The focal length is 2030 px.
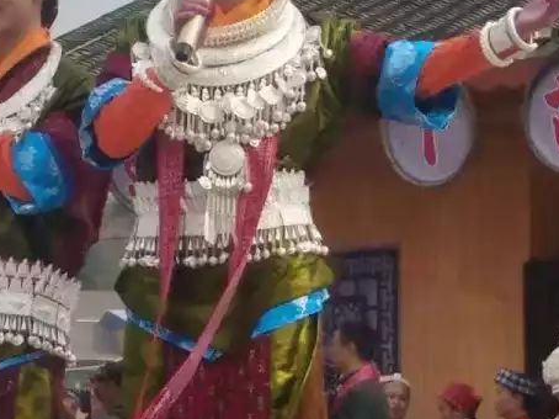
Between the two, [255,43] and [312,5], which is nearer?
[255,43]

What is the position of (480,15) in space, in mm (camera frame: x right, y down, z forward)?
(823, -795, 8371)

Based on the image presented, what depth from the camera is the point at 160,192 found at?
419cm

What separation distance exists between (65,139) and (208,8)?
0.70m

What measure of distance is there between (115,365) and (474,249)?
7.85ft

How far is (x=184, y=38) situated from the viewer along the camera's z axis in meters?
3.86

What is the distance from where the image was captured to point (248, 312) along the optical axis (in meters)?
4.14

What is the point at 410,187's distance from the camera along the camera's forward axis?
9.03 meters

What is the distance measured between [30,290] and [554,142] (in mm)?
3432

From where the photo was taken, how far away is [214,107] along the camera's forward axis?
4.16 meters

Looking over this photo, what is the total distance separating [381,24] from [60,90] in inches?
167

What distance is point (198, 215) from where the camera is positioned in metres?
4.17

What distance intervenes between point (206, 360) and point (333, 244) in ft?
16.9

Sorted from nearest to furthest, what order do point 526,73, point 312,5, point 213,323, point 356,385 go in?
point 213,323 → point 356,385 → point 526,73 → point 312,5

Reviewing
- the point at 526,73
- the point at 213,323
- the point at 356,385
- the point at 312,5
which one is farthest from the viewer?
the point at 312,5

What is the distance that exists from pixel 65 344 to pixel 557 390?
2.23m

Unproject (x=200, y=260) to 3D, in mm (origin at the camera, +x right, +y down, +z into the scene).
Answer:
(-162, 104, 4149)

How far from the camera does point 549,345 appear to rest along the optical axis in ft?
28.2

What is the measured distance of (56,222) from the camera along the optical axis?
457cm

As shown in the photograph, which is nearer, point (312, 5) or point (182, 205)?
point (182, 205)

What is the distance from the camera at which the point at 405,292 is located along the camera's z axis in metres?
9.02

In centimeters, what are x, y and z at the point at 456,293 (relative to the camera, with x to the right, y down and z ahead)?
(76, 36, 890)

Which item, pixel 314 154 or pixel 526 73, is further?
pixel 526 73
